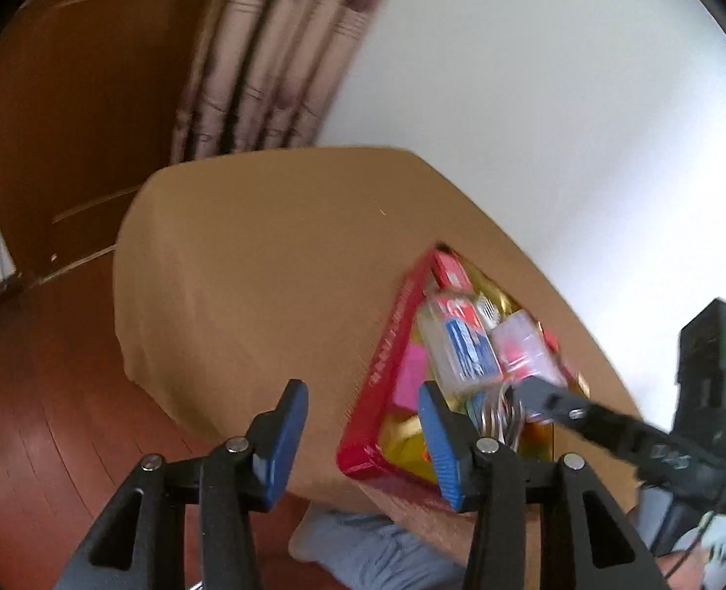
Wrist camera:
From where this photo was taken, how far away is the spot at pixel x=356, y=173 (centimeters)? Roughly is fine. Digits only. 45
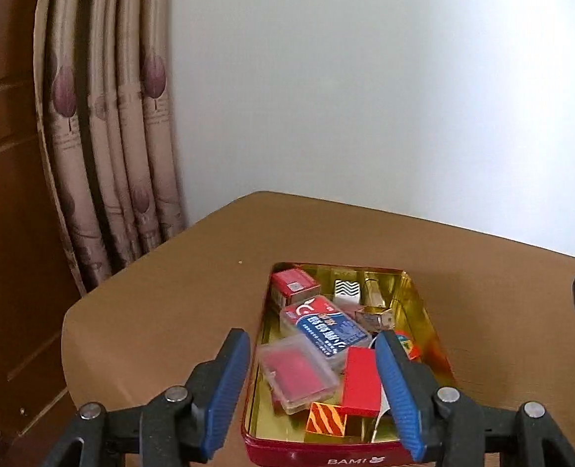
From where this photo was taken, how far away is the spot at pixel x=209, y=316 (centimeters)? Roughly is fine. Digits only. 37
